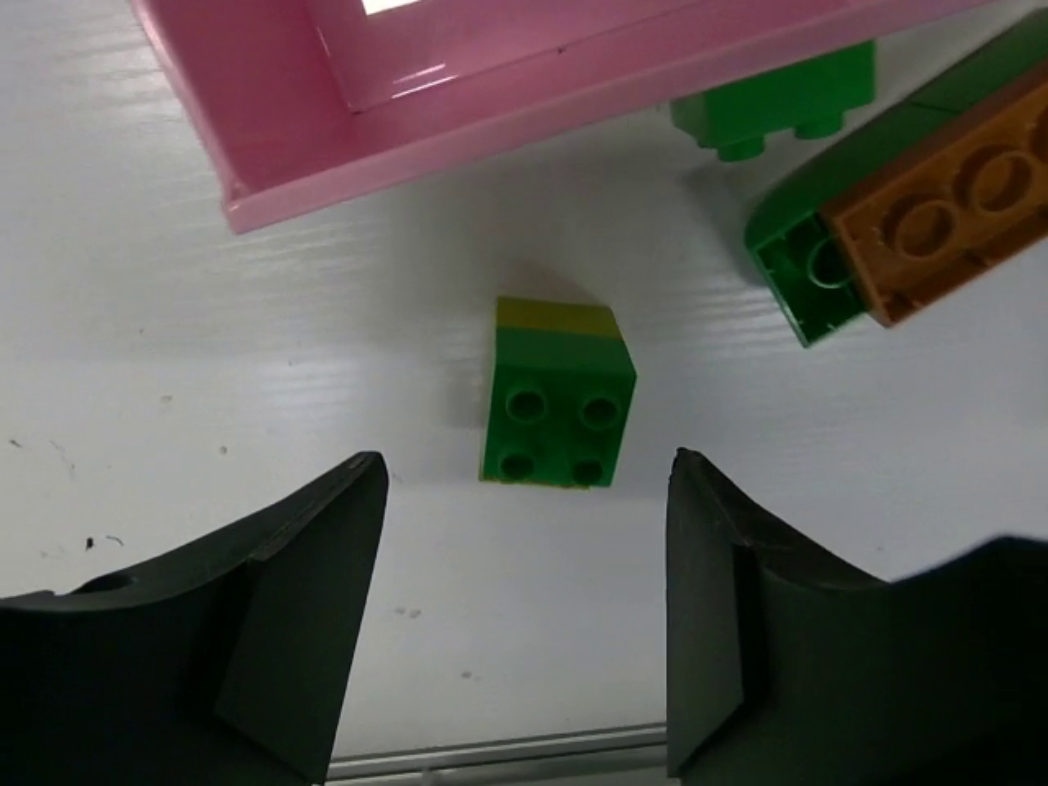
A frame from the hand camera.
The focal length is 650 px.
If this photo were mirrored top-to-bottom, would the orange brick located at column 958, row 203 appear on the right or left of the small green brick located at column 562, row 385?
Right
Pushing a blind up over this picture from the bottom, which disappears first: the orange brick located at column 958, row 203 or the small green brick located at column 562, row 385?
The small green brick
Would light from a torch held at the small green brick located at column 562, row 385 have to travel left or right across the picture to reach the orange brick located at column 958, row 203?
Right
